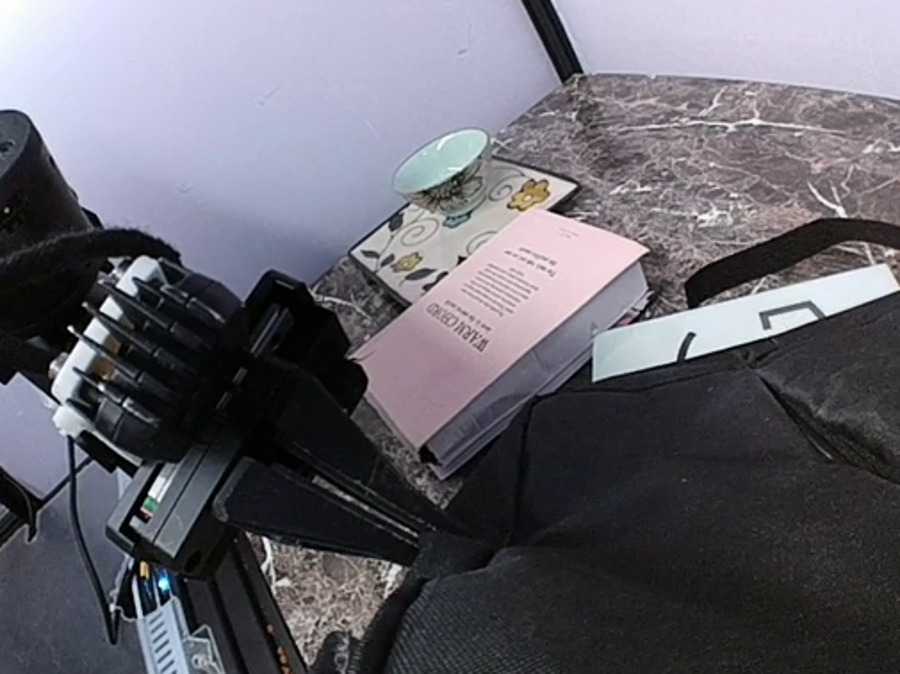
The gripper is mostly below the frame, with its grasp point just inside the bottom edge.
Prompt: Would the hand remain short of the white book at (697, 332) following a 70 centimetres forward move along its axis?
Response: No.

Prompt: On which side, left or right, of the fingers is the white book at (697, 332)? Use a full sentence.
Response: To line up with the white book at (697, 332), the gripper must shift right.

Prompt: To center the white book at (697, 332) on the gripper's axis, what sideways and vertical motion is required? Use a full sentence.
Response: To center the white book at (697, 332) on the tool axis, the gripper moves 19.8 centimetres right and 6.0 centimetres down.

